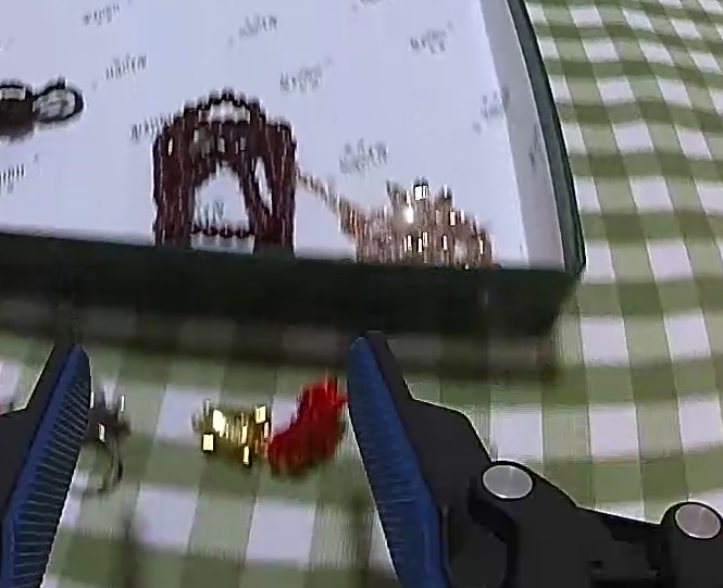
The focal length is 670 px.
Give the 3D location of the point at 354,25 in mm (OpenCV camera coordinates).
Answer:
(0, -112, 266)

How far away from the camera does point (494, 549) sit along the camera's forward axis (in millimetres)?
76

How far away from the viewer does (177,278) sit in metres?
0.166

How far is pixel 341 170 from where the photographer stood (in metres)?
0.218

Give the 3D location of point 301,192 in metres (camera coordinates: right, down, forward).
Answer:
(-0.019, -0.032, 0.211)

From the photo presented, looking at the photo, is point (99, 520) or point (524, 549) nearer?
point (524, 549)

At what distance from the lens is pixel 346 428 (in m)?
0.169

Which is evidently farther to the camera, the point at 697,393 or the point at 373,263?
the point at 697,393

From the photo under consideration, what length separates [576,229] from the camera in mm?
162

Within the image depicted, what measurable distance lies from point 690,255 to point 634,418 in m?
0.065

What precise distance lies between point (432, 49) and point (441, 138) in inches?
2.11

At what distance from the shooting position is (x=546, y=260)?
0.599 feet

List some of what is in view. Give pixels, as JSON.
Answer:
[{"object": "rose-gold chain", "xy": [429, 225]}]

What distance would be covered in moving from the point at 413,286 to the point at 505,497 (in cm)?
8.5

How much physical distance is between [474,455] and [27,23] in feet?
0.933

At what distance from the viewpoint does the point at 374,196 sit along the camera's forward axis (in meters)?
0.212

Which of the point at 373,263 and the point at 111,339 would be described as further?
the point at 111,339

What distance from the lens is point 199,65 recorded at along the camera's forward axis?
9.73 inches
